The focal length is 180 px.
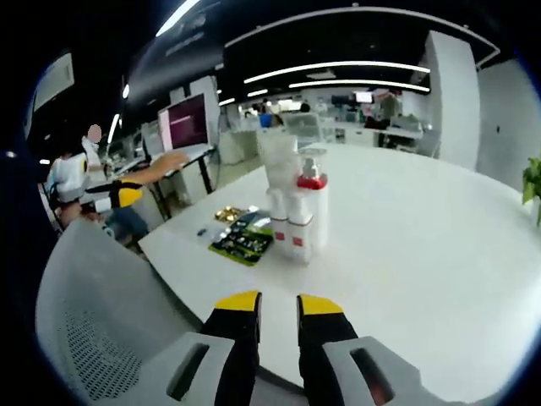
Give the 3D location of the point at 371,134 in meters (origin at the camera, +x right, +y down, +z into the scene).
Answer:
(1.196, -1.029, 2.010)

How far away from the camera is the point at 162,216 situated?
1603mm

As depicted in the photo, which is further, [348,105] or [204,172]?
[348,105]

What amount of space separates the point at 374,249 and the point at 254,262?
0.21 m

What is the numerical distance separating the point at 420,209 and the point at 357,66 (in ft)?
16.40

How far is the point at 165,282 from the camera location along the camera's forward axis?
25.9 centimetres

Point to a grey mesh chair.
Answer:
[93, 314]

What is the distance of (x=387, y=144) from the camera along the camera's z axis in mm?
2357

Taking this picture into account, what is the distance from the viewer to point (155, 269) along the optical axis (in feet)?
0.94

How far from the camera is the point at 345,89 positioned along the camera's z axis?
380.6 centimetres

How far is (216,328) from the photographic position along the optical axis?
6.5 cm

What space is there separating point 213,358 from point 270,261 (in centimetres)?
24.6

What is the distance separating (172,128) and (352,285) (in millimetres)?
907

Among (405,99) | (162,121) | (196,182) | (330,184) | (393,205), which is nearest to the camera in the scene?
(393,205)

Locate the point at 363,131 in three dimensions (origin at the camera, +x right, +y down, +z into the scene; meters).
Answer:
(1.105, -1.073, 2.053)

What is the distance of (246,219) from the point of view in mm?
402

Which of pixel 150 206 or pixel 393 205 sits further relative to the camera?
pixel 150 206

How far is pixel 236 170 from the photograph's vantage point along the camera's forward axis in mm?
3241
